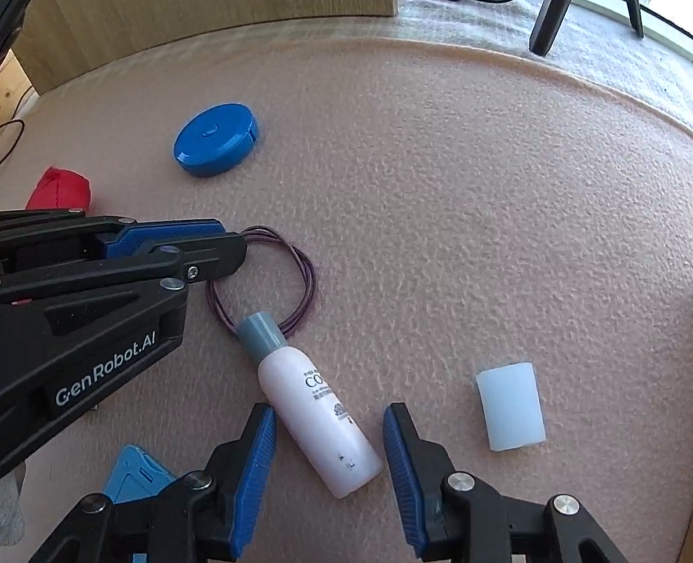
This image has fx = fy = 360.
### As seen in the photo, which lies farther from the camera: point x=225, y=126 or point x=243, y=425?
point x=225, y=126

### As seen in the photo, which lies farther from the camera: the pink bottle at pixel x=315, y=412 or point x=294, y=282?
point x=294, y=282

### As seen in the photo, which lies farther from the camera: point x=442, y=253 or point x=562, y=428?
point x=442, y=253

